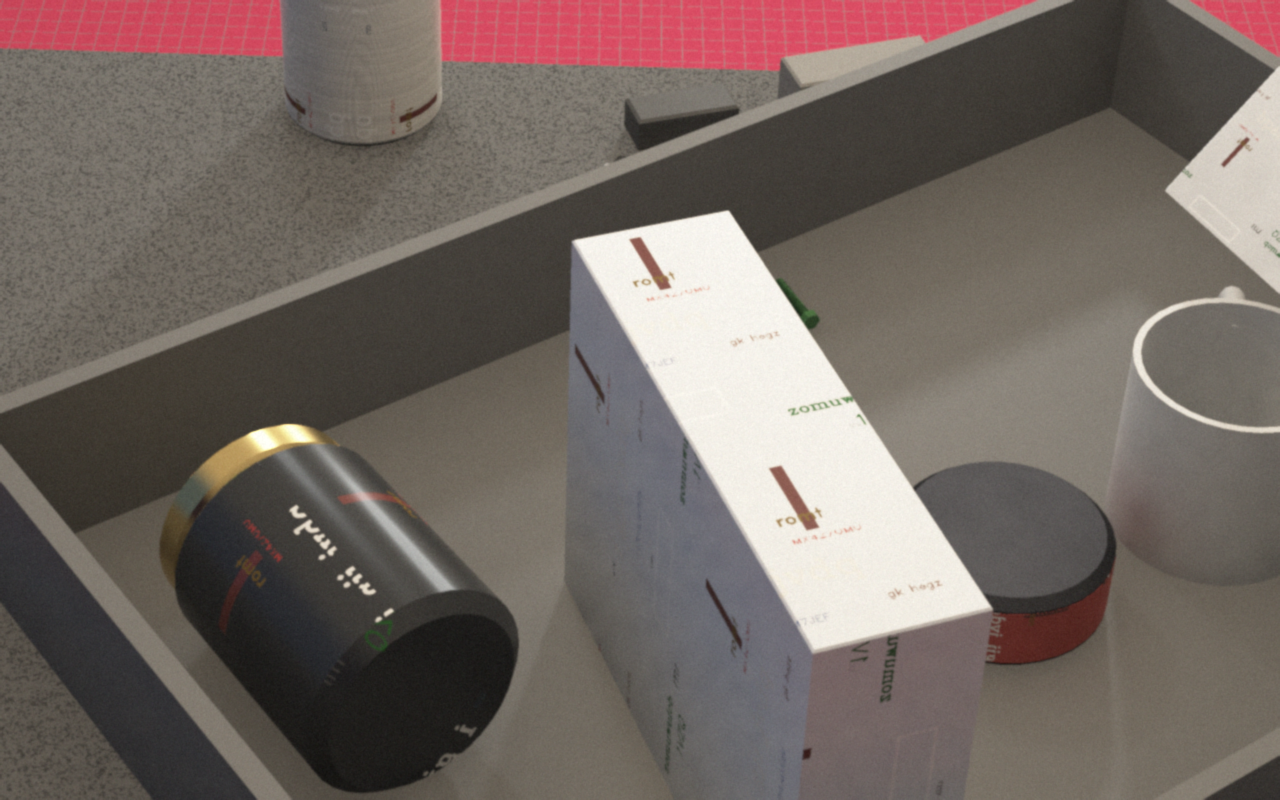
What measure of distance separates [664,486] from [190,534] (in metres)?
0.181

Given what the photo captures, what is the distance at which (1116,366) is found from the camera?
1212mm

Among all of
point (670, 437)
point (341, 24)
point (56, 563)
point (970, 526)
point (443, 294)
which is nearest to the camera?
point (670, 437)

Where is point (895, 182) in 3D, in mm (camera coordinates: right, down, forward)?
(117, -100, 1298)

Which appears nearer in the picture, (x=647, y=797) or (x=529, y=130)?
(x=647, y=797)

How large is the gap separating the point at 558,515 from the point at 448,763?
0.147 m

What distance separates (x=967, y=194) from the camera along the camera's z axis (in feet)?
4.285

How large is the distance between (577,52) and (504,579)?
1755 mm

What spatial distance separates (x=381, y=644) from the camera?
95.4cm

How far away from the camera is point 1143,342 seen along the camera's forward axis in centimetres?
110.2

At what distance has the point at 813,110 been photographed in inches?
48.64

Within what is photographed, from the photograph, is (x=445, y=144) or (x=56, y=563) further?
(x=445, y=144)

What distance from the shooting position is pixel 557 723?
3.408 feet

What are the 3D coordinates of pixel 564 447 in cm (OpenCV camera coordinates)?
(-3.1, 1.9, 115.9)

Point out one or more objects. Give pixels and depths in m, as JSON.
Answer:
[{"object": "jar", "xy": [338, 608], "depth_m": 0.963}, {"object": "bolt", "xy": [799, 306], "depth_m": 1.227}]

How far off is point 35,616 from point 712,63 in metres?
1.819

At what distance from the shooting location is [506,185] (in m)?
1.304

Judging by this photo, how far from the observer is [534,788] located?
3.326ft
